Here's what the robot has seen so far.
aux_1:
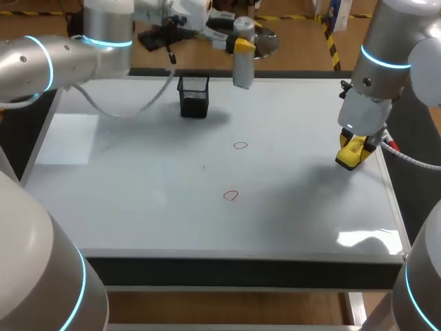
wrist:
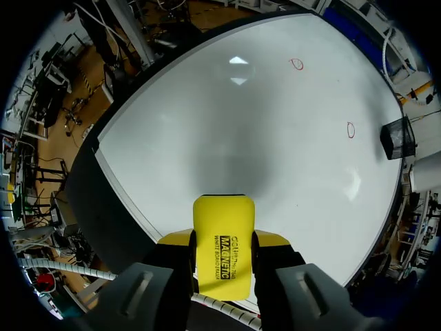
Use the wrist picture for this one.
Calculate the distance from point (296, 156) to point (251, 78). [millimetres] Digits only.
137
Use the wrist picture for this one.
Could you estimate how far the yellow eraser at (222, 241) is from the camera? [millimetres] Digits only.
93
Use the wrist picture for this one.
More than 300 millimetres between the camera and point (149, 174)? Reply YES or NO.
NO
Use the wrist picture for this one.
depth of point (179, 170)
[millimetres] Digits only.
181
